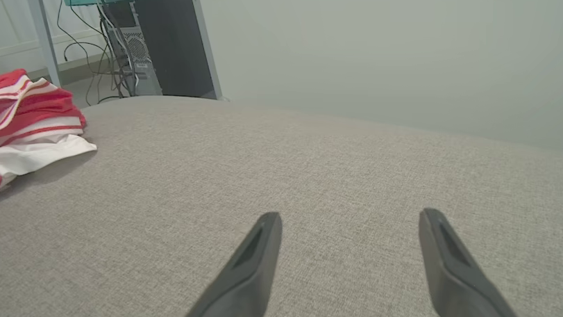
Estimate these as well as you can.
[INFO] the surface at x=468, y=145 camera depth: 30.6 cm
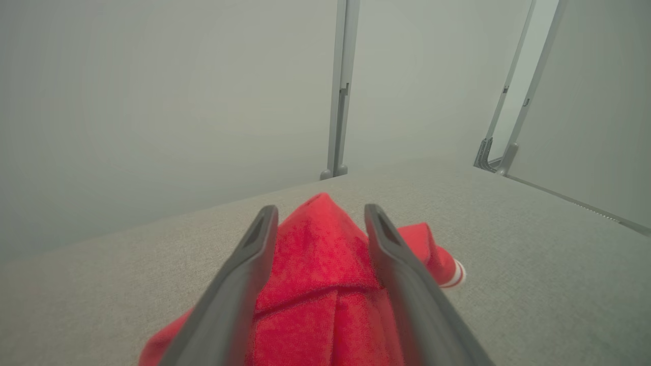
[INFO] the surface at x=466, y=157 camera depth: 131.8 cm
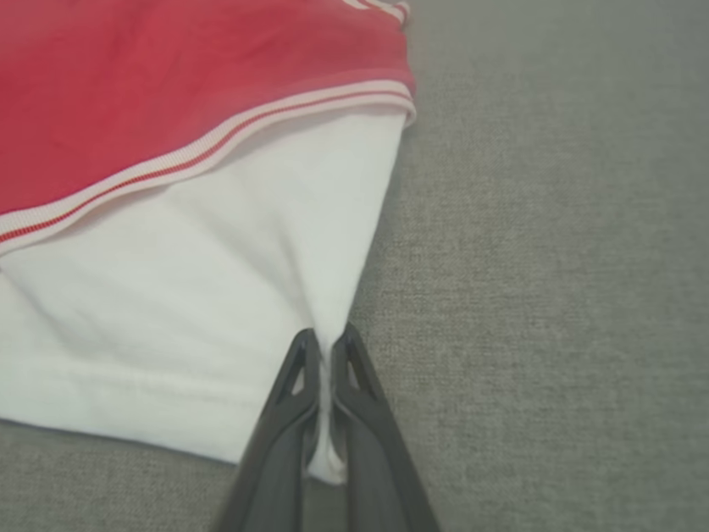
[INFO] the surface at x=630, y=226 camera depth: 12.5 cm
